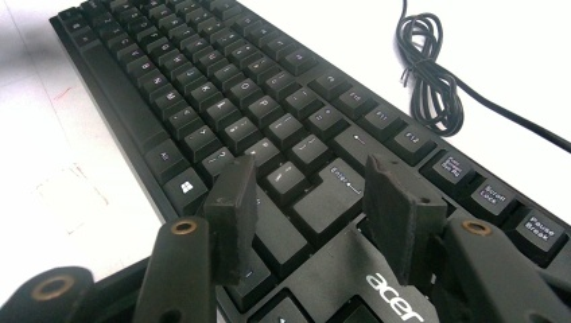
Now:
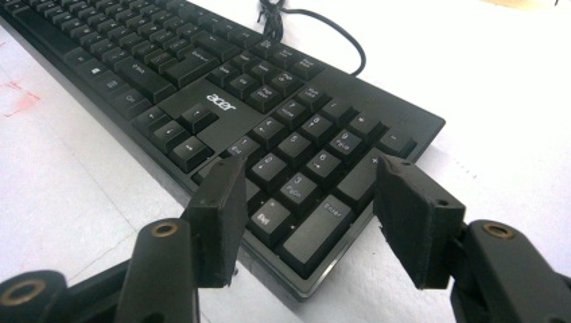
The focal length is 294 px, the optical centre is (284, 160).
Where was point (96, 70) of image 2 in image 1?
[188, 187]
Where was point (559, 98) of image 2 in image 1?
out of view
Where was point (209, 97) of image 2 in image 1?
[371, 280]
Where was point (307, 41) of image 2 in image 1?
[484, 128]
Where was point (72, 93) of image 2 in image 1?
[149, 198]
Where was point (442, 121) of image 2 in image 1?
out of view
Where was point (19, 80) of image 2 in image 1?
[84, 160]
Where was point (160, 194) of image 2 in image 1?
out of view
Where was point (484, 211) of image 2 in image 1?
out of view
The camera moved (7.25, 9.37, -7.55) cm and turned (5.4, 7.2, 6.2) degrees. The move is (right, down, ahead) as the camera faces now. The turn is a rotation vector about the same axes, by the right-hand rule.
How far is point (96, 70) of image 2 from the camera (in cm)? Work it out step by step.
Match in image 1: (188, 187)
Lens distortion: small
With the camera's turn undone = (188, 187) rotated by (-5.4, -7.2, -6.2) degrees = (149, 230)
Shift in y = 230 - 70 = 160 px
Pixels from centre = 230 - 160 = 70 px
Depth = (focal length * move down - pixels from centre * move ahead) / shift = (294 * 9.37 - 70 * (-7.55)) / 160 = (2754.78 - (-528.5)) / 160 = 3283.28 / 160 = 20.5 cm
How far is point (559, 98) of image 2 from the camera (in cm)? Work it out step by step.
Match in image 1: out of view, so can't triangulate
Depth by eye ≈ 20.5 cm
